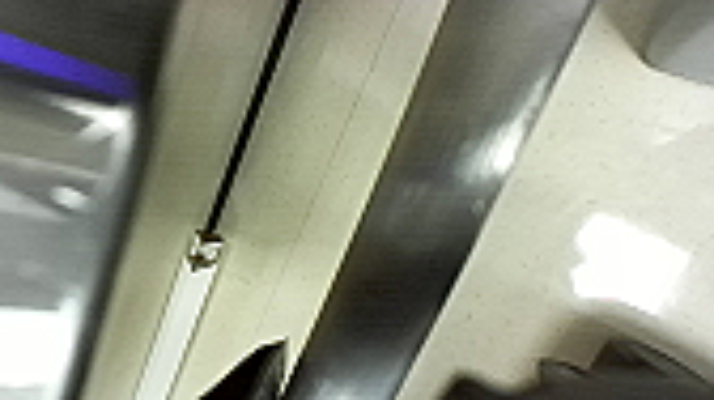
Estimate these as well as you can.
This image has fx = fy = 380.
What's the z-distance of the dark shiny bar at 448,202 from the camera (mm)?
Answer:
134
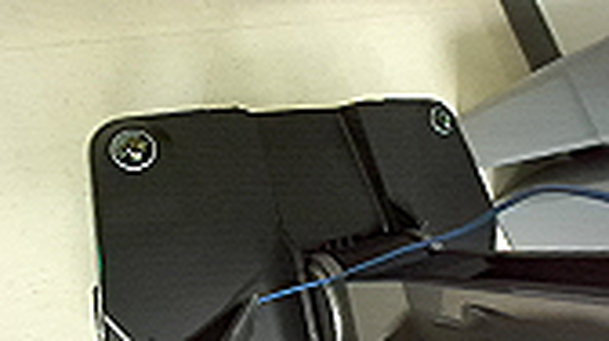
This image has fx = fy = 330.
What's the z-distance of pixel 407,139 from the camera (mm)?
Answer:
592
